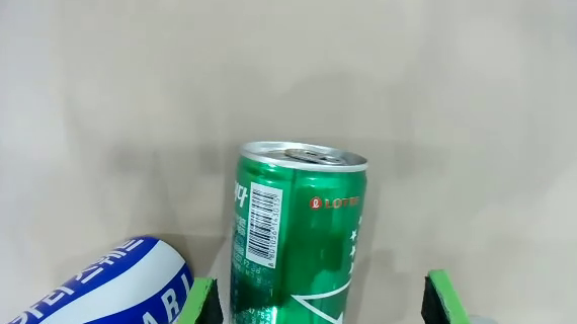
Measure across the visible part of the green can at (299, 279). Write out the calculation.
True size ~ 4.7 cm
Endpoints: (230, 275), (349, 283)
Size in pixels = sqrt((349 - 230)**2 + (283 - 275)**2) = 119 px
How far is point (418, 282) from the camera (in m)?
0.179
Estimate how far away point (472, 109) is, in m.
0.160
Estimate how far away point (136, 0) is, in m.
0.157
